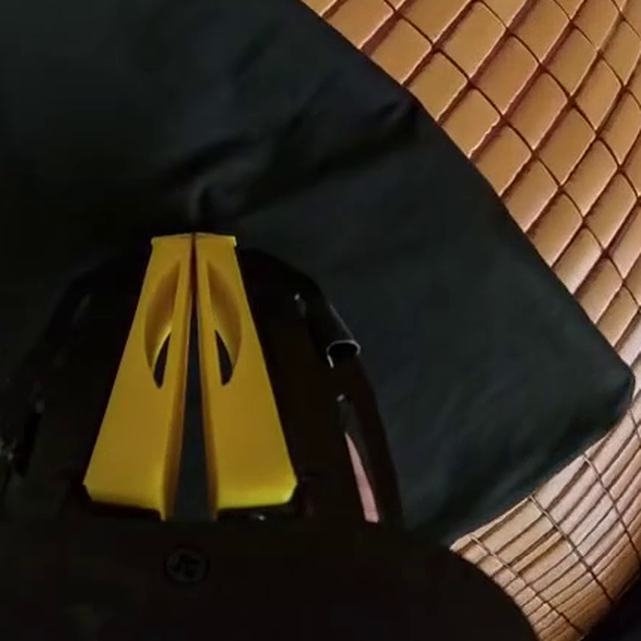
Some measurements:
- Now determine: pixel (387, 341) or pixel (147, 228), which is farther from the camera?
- Pixel (387, 341).
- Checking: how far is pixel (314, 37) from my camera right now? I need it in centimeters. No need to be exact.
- Approx. 12 cm.
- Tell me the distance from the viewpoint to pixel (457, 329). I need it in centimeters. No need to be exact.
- Approx. 16 cm.
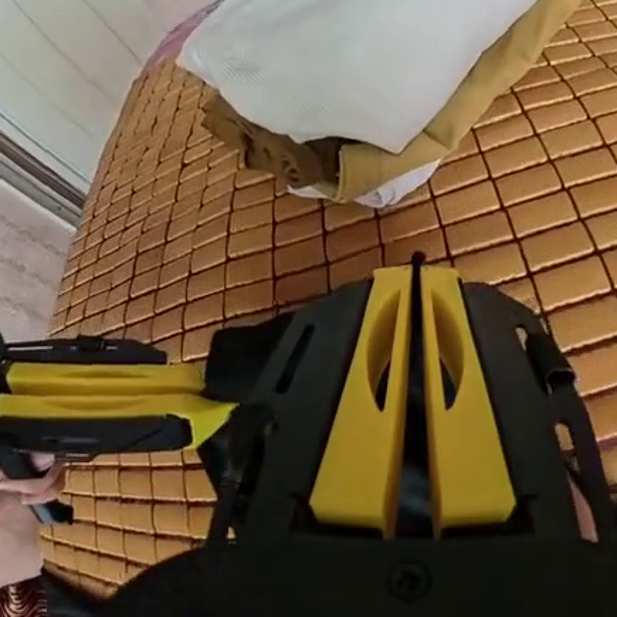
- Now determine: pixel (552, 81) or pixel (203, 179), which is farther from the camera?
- Pixel (203, 179).
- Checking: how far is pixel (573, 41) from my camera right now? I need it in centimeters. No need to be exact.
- Approx. 25 cm.
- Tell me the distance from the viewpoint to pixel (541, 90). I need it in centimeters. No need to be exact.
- Approx. 25 cm.
